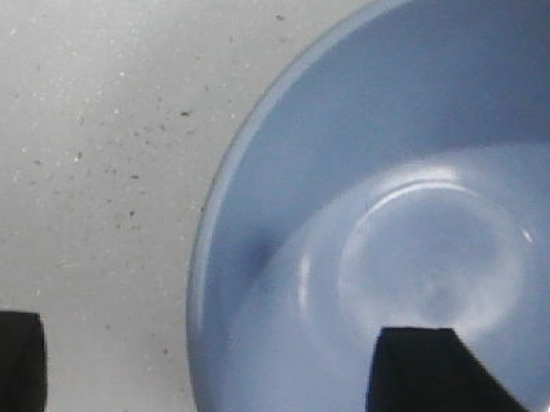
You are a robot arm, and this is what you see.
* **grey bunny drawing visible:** False.
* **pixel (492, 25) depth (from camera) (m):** 0.147
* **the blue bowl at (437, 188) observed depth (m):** 0.189
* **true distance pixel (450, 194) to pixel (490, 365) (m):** 0.048
